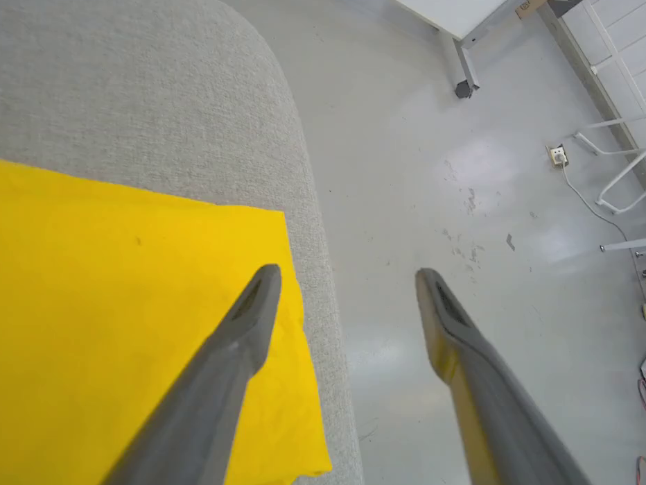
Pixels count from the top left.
<question>Figure out whether the garment located at x=64, y=307 or the spot at pixel x=204, y=21 is nearer the camera. Tell me briefly.</question>
<answer>The garment located at x=64, y=307, by the look of it.</answer>
<question>Work out which of the spot at pixel x=14, y=298 and the spot at pixel x=188, y=82 is closer to the camera. Tell me briefly.</question>
<answer>Going with the spot at pixel x=14, y=298.</answer>
<question>Please tell me the depth of the table located at x=98, y=79 as seen from the camera. Give it in inches. Tell me briefly.</question>
<answer>7.7 inches or so.</answer>
<question>Depth estimate for the spot at pixel x=68, y=319, please. Give it in inches. Tell me briefly.</question>
<answer>About 6.0 inches.</answer>
<question>Which of the spot at pixel x=137, y=75 and the spot at pixel x=93, y=401 is at the front, depth-wise? Tell me briefly.</question>
<answer>Closer: the spot at pixel x=93, y=401</answer>
<question>Range to the spot at pixel x=39, y=327, in inches? Tell me briefly.</question>
<answer>5.8 inches from the camera.</answer>
